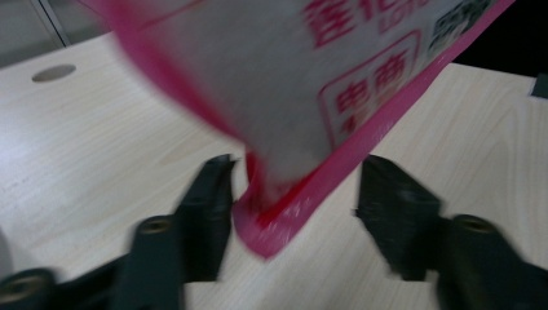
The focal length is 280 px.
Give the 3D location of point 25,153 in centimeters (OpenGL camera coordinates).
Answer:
(-20.3, 0.2, -22.7)

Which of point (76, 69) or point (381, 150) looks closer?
point (381, 150)

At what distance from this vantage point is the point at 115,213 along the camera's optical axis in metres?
0.174

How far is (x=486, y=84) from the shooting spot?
236 millimetres

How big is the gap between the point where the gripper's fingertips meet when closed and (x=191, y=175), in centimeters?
10.2

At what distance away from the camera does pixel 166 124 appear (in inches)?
9.36

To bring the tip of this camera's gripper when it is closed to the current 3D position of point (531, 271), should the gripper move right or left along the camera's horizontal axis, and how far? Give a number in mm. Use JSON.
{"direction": "right", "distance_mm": 42}

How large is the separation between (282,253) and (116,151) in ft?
0.509

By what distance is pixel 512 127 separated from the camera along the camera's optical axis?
7.76 inches

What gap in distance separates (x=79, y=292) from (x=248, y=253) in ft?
0.303

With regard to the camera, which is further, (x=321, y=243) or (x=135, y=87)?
(x=135, y=87)

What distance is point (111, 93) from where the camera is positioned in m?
0.287

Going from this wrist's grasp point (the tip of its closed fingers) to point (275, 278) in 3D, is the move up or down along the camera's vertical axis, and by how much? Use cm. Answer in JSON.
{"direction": "down", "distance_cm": 5.3}

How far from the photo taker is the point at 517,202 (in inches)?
6.07

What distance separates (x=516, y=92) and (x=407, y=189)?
0.225 metres

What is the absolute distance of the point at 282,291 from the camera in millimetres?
132

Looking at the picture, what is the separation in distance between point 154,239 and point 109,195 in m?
0.146

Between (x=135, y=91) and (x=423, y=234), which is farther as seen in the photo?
(x=135, y=91)

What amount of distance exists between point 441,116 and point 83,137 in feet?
0.951

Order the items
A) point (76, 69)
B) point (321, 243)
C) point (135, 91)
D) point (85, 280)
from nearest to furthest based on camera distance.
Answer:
point (85, 280)
point (321, 243)
point (135, 91)
point (76, 69)

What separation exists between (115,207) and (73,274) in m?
0.045

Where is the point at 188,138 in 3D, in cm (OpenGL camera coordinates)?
(-6.8, 1.3, -22.1)

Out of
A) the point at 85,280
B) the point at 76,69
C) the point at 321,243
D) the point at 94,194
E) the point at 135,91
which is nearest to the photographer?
the point at 85,280

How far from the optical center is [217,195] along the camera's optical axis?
0.265 ft

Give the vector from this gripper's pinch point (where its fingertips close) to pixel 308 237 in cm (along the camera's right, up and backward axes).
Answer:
(0.9, -3.7, -3.7)

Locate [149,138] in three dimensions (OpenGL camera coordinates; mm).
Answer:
(-100, 13, -225)

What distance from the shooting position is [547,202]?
153 millimetres
